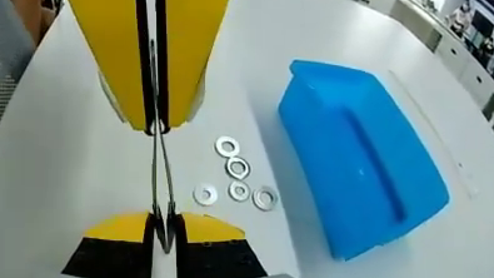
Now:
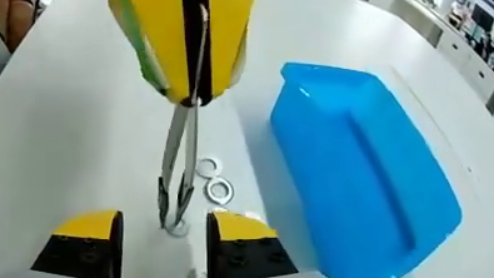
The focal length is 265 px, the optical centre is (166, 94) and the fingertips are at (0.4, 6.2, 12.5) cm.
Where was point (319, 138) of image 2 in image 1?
[322, 128]
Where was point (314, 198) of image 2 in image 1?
[318, 177]
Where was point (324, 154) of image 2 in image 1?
[328, 137]
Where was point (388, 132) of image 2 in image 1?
[383, 125]
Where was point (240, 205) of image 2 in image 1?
[256, 180]
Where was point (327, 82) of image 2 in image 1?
[329, 78]
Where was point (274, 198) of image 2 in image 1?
[284, 175]
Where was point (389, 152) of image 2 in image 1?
[384, 142]
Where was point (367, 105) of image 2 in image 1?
[364, 101]
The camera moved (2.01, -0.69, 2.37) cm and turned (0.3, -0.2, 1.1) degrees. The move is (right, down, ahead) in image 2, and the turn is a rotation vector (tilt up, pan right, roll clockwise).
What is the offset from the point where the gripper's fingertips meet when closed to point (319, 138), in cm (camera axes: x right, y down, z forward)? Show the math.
Match in image 1: (322, 128)
Lens distortion: too large to triangulate
Depth by eye ≈ 14.2 cm
Right of the camera ≈ 9.4 cm
Down from the camera ≈ 2.7 cm
From the fingertips = (right, down, depth) - fingertips = (9.4, 2.7, 14.2) - (0.4, 6.2, 12.5) = (9.0, -3.5, 1.7) cm
Between the fingers? no
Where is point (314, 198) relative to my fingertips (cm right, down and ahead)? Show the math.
Match in image 1: (318, 177)
Lens distortion: too large to triangulate
Depth by eye ≈ 14.0 cm
Right of the camera ≈ 9.4 cm
Down from the camera ≈ 6.6 cm
From the fingertips = (right, down, depth) - fingertips = (9.4, 6.6, 14.0) - (0.4, 6.2, 12.5) = (9.0, 0.4, 1.5) cm
Between the fingers? no
